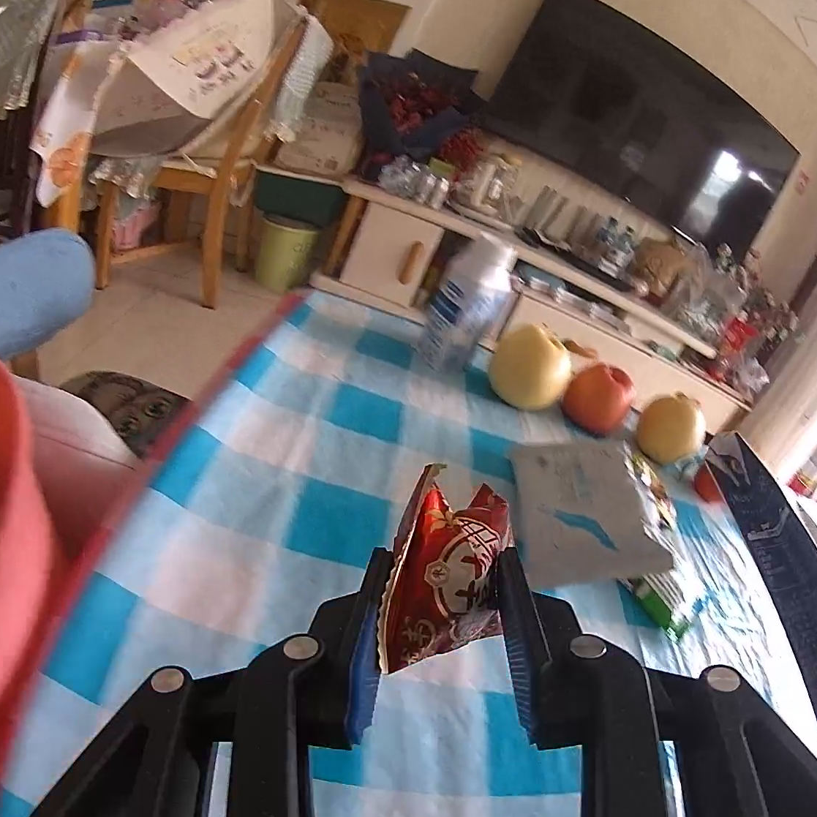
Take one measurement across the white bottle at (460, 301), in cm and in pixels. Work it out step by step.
True size ≈ 6.0 cm
Edges: (438, 290), (496, 318)
Apparent size = √((496 - 438)² + (318 - 290)²) = 64 px
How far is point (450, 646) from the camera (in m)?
0.110
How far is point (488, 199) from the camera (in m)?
1.257
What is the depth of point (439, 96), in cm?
110.8
